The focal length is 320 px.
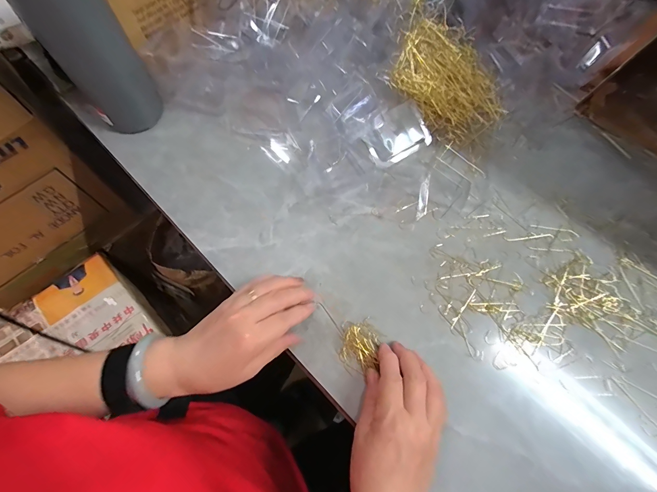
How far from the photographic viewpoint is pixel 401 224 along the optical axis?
1.307ft

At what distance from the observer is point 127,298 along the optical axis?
0.641 metres

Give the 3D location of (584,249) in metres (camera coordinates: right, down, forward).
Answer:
(0.317, 0.004, 0.391)

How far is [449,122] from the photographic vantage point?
16.96 inches

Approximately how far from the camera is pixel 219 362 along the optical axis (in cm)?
28.0

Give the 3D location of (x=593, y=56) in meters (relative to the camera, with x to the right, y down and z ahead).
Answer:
(0.362, -0.259, 0.431)

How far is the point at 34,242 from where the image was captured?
615mm

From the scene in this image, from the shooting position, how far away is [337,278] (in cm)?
36.9

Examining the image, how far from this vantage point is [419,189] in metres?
0.416

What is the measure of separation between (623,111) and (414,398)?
533 mm

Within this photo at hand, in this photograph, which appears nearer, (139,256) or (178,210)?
(178,210)

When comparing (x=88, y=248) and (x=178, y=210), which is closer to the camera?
(x=178, y=210)

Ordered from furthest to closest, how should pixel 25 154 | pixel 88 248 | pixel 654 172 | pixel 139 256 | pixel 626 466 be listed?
pixel 139 256
pixel 88 248
pixel 25 154
pixel 654 172
pixel 626 466

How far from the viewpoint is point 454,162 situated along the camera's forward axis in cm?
43.8

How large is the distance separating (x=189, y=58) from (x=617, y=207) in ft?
2.049

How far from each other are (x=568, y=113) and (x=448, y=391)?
0.453 m

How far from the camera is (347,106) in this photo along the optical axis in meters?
0.441

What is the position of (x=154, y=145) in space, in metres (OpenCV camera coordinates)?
(-0.248, -0.142, 0.448)

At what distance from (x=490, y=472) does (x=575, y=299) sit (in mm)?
213

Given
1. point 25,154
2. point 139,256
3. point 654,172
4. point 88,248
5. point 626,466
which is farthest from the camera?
point 139,256

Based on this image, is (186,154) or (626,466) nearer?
(626,466)

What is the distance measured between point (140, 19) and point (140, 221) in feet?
1.530

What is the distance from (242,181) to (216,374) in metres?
0.250
